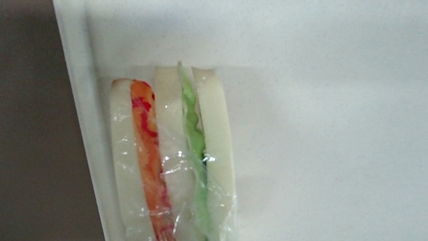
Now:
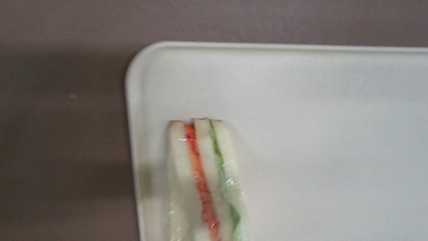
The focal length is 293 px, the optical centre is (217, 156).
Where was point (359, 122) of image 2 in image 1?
[427, 69]
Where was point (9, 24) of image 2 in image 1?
out of view
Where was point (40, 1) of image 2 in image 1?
out of view
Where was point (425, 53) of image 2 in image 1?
out of view
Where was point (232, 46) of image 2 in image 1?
out of view
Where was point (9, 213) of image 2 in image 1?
out of view
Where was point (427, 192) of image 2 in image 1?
out of view
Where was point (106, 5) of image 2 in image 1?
out of view
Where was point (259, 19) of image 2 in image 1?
out of view
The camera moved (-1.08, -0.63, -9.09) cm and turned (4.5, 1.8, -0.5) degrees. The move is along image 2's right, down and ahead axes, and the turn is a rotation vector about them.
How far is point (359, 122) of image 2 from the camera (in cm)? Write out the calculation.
In image 1: (427, 69)
Lens distortion: small
With the camera's turn undone = (427, 69) rotated by (-4.5, -1.8, 0.5) degrees = (410, 97)
Disparity in x = 410 - 359 = 51 px
Pixels from centre = 410 - 217 = 193 px
Depth = (focal length × move right - pixels from centre × move ahead) / disparity = (293 × (-1.08) - 193 × (-9.09)) / 51 = (-316.44 - (-1754.37)) / 51 = 1437.93 / 51 = 28.2 cm
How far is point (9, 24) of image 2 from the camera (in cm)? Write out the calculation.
In image 1: out of view, so can't triangulate
Depth ≈ 21.0 cm
